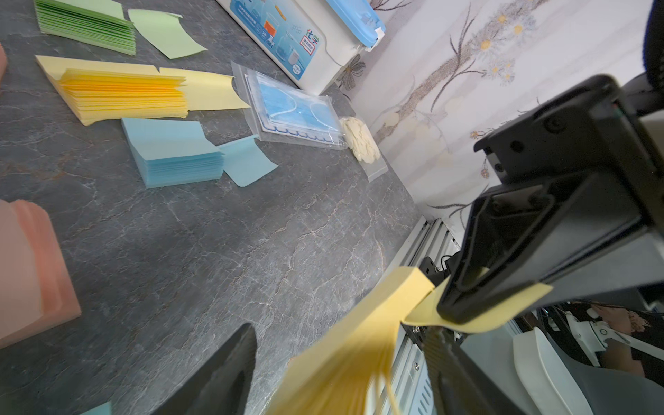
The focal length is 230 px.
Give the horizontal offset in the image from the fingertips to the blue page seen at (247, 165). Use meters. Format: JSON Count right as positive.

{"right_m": -0.129}

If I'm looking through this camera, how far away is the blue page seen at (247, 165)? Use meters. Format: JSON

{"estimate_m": 0.334}

